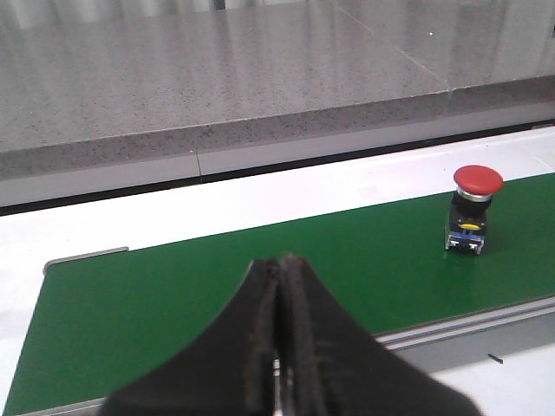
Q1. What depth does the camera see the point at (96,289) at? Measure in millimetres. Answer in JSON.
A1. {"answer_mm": 389}

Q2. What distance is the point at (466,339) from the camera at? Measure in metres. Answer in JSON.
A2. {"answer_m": 0.393}

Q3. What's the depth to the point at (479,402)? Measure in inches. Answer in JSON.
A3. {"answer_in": 13.9}

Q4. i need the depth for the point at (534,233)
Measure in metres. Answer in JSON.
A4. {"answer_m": 0.411}

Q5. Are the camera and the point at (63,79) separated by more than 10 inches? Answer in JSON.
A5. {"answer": true}

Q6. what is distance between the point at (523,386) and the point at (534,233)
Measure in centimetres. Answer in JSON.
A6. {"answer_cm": 13.9}

